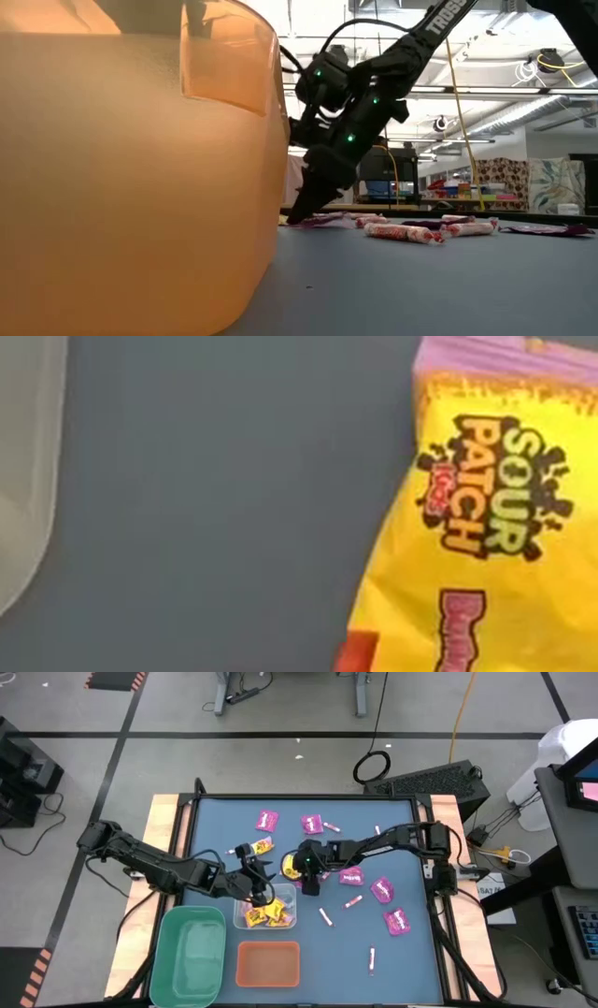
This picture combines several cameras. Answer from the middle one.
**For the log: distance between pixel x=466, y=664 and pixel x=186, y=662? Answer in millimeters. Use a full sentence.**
The straight-line distance between pixel x=466, y=664 and pixel x=186, y=662 is 45 mm.

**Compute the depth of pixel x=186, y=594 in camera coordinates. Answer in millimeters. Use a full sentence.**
In this image, the depth of pixel x=186, y=594 is roughly 118 mm.

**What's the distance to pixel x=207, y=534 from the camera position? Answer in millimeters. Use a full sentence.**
Pixel x=207, y=534 has a depth from the camera of 121 mm.

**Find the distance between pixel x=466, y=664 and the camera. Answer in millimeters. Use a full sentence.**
Pixel x=466, y=664 lies at roughly 102 mm from the camera.

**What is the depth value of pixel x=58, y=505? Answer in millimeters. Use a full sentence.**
In camera coordinates, pixel x=58, y=505 has a depth of 128 mm.

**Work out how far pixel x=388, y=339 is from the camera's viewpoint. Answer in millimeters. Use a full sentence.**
Relative to the camera, pixel x=388, y=339 sits at a depth of 130 mm.

